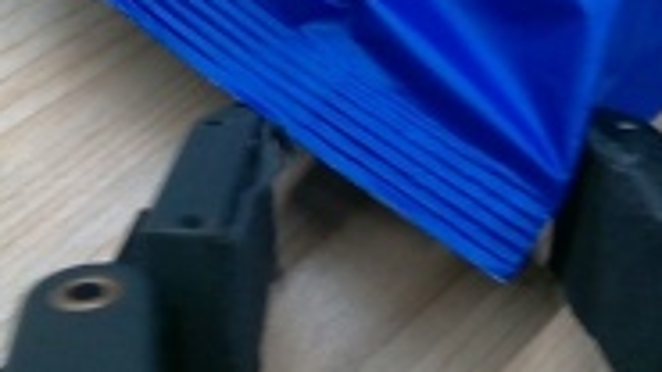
Query: How distant is the surface at 123,105 from the surface at 80,363? Roughly is fine.
Result: It comes to 0.06 m.
Query: Estimate the distance that separates the surface at 216,227 and the surface at 263,5. Roughly is fine.
Result: Straight line: 0.03 m.
Query: which of the surface at 123,105 and the surface at 80,363 does the camera see from farther away
Result: The surface at 123,105 is the more distant one.
Query: What's the distance to the surface at 263,5 from the camera position? Roughly is fine.
Result: About 0.09 m.
Query: What's the straight distance from the surface at 148,345 over to the surface at 359,341? Roughly is fine.
Result: About 0.05 m.
Query: the surface at 359,341 further from lens than the surface at 148,345
Result: Yes.
